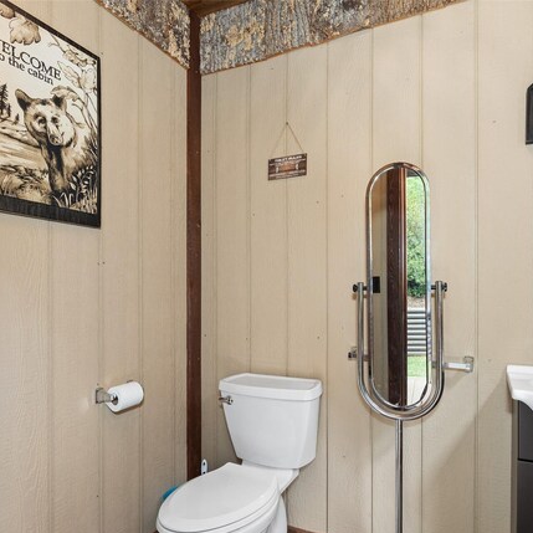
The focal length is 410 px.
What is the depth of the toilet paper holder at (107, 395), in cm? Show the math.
Edges: (94, 397), (118, 397)
Real size ≈ 9.0 cm
Size in pixels = 118 − 94 = 24 px
Distance = focal length × real size ÷ size in pixels = 410 × 9.0 ÷ 24 = 153.8 cm
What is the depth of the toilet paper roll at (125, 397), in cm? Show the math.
Edges: (105, 404), (144, 391)
Real size ≈ 15.8 cm
Size in pixels = √((144 − 105)² + (404 − 391)²) = 41 px
Distance = focal length × real size ÷ size in pixels = 410 × 15.8 ÷ 41 = 158.0 cm
